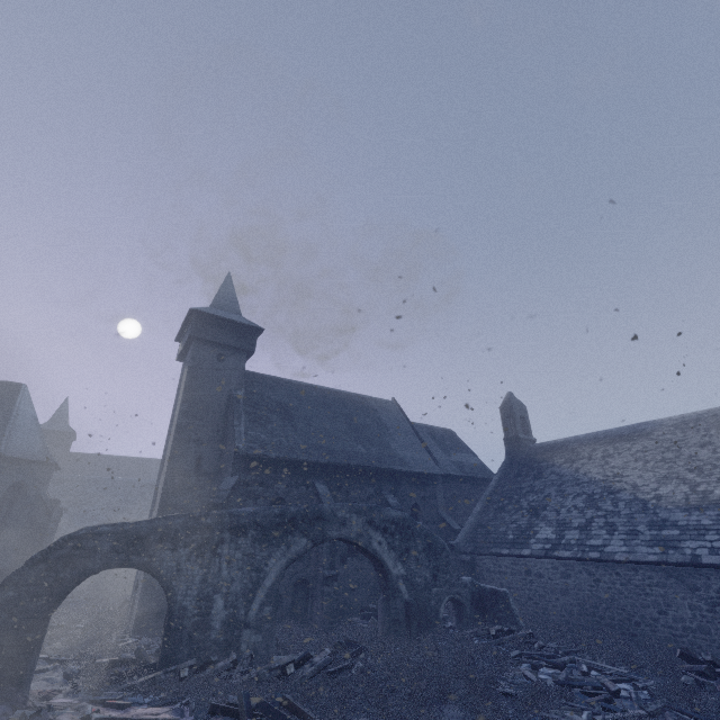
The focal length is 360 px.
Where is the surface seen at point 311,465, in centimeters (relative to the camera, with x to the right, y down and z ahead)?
(-255, 549, 1878)

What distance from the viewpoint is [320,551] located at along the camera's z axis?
16.5 metres

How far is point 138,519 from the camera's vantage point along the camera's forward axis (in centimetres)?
3378

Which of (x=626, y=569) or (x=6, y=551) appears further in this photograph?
(x=6, y=551)

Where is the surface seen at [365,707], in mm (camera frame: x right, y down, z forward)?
(115, 7878, 8172)

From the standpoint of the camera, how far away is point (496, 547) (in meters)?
18.3

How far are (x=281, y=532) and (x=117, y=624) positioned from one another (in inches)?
390

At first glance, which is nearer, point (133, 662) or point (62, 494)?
point (133, 662)

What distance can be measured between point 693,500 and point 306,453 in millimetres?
16456

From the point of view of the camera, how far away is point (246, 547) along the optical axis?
39.9ft

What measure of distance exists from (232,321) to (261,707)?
58.7ft

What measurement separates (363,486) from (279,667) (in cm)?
1073

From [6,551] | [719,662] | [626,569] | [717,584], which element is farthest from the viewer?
[6,551]

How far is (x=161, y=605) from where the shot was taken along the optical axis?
15203mm

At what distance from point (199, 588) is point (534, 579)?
14.2 m

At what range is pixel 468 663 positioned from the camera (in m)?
10.7

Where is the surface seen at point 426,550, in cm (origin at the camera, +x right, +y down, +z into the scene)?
(284, 809, 1527)

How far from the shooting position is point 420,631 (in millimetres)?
13859

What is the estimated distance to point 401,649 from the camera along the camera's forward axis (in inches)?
463

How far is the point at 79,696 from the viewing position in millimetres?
9344

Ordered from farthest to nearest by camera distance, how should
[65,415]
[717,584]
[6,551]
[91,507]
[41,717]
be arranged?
[65,415], [91,507], [6,551], [717,584], [41,717]

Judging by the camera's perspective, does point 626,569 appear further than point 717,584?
Yes

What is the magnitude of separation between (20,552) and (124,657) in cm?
1324
